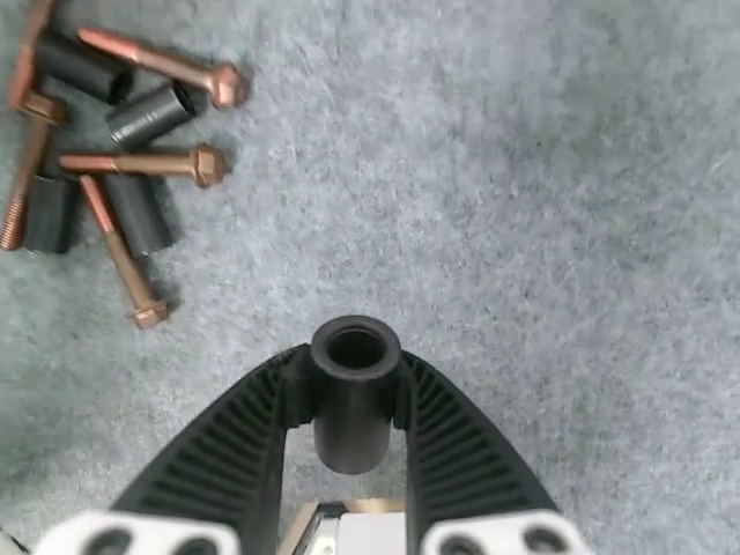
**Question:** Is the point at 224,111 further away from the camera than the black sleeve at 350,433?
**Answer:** yes

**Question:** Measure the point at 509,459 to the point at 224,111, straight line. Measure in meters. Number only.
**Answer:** 0.204

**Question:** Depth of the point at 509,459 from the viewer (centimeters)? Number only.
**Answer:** 9.2

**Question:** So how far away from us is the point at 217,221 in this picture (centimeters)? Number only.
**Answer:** 24.8

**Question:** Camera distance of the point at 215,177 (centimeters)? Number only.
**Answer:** 23.1

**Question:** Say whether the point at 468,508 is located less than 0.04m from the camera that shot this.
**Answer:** no

